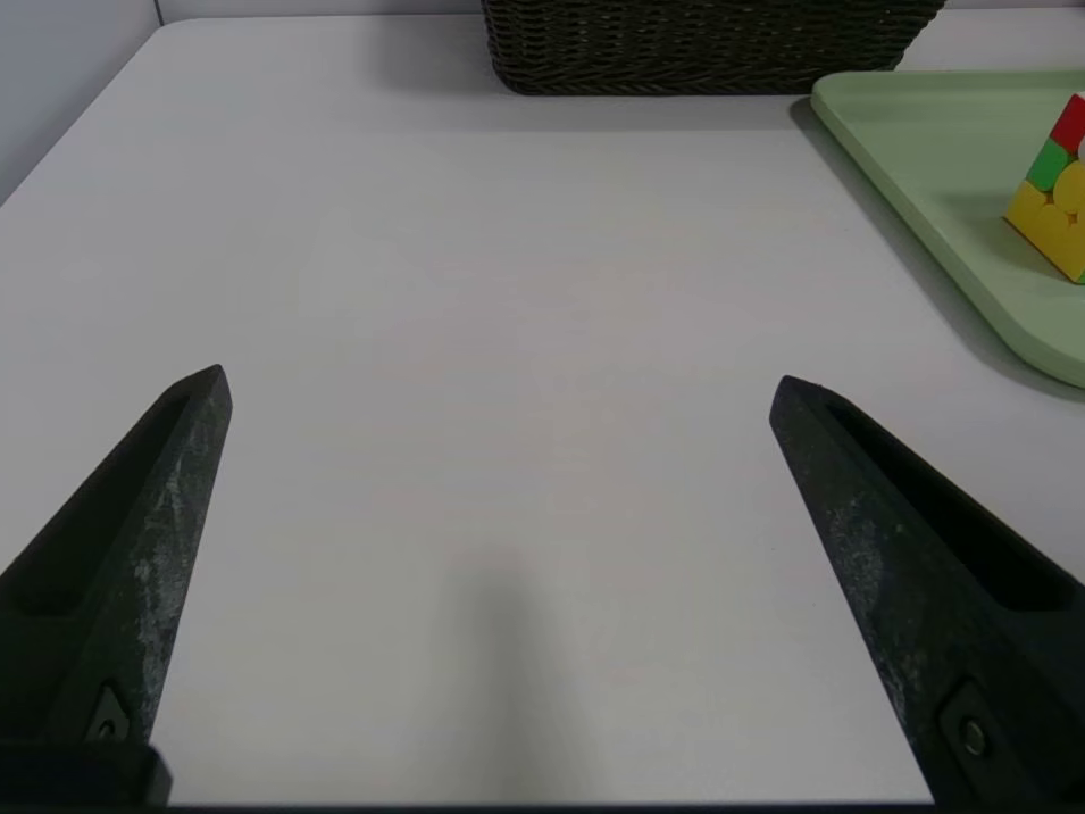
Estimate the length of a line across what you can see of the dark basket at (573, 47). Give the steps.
Physical size ≈ 23.5 cm
Edge pixels: (490, 47), (907, 47)
Size in pixels = 907 − 490 = 417 px
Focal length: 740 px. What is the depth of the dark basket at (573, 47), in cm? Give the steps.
Depth = focal length × physical size ÷ size in pixels = 740 × 23.5 ÷ 417 = 41.7 cm
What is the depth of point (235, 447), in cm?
24.0
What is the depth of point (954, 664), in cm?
7.7
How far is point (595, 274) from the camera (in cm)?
30.6
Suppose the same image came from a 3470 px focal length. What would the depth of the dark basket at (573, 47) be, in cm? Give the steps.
Depth = focal length × physical size ÷ size in pixels = 3470 × 23.5 ÷ 417 = 195.6 cm
